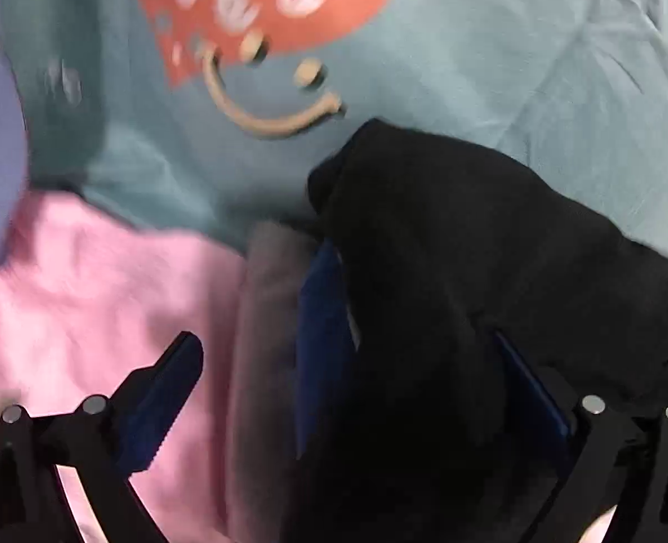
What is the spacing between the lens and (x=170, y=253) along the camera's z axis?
224mm

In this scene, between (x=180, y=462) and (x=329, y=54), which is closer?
(x=329, y=54)

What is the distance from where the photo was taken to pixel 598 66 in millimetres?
126

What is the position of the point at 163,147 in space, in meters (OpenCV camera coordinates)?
(-0.143, -0.099, 0.246)

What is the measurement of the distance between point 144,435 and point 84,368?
0.157 meters

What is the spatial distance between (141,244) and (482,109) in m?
0.239

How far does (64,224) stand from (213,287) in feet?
0.402

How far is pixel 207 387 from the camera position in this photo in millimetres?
205

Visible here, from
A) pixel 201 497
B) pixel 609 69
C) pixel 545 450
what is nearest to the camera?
pixel 545 450

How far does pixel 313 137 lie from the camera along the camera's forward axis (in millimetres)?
195

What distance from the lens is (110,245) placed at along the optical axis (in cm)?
20.3

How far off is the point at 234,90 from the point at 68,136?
0.499 ft

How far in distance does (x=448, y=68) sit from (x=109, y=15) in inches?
9.47

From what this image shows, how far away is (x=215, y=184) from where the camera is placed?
0.840 ft

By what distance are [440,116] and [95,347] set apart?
257 millimetres

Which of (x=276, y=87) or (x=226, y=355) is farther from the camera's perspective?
(x=226, y=355)

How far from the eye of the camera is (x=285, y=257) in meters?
0.194

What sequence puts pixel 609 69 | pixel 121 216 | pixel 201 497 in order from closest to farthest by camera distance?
pixel 609 69 → pixel 201 497 → pixel 121 216

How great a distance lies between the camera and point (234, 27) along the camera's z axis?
0.142 metres

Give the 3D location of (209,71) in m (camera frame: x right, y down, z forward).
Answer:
(-0.077, -0.119, 0.172)

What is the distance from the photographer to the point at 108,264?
20.0 centimetres

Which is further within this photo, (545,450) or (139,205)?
(139,205)

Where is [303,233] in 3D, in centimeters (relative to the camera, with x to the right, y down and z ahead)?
(-1.9, -2.4, 21.1)
